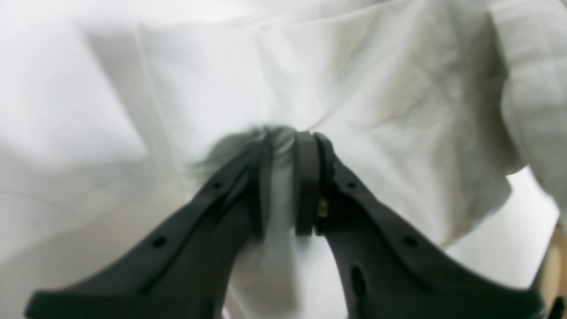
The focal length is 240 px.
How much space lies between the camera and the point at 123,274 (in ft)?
0.169

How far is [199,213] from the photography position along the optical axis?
69mm

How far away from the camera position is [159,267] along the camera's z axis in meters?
0.053

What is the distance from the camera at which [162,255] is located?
0.184 feet

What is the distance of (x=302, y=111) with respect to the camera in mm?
123
